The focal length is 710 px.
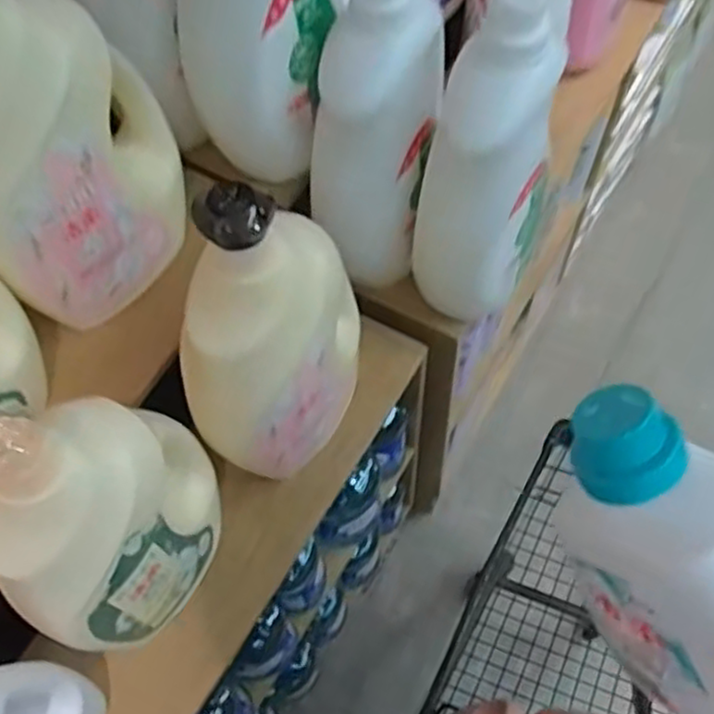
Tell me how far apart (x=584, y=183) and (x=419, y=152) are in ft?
2.209

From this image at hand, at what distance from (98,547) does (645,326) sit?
1472 millimetres

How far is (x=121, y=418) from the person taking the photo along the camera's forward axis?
61.8 cm

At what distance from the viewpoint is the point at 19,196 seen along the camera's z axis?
2.085 ft

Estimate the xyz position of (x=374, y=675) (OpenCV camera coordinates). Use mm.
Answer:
(34, 649, 1345)

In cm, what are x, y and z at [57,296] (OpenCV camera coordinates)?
(-29.4, -5.4, 71.5)

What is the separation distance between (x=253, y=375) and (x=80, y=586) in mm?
233

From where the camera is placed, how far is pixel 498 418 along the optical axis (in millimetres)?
1568

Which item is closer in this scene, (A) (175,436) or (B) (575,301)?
(A) (175,436)

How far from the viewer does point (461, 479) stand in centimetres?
153.5

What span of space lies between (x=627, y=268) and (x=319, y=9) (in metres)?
1.303

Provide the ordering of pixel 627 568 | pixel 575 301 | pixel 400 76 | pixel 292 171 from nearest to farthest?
1. pixel 627 568
2. pixel 400 76
3. pixel 292 171
4. pixel 575 301

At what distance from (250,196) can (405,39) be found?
0.899 ft

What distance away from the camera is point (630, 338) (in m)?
1.703

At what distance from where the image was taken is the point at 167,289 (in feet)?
2.545

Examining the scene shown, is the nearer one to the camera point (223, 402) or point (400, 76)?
point (223, 402)

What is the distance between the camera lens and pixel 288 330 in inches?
24.93

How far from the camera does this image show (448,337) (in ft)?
3.093

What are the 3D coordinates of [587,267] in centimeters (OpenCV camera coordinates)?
(57.1, -20.7, 180.8)

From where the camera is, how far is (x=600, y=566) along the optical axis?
468 millimetres

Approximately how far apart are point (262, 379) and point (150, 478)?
5.26 inches

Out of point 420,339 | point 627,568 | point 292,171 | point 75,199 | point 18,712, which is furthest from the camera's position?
point 420,339

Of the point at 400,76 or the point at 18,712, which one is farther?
the point at 400,76
